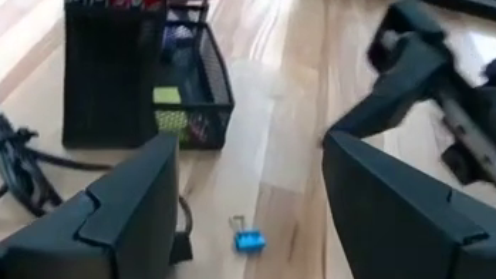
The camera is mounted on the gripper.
1. Along the gripper's pointing direction, how far is the fingertip plane from the organizer at <148, 87>?
About 0.154 metres
2. What's the horizontal offset of the organizer at <148, 87> from the tool tip in this view?
Left: 0.050 metres
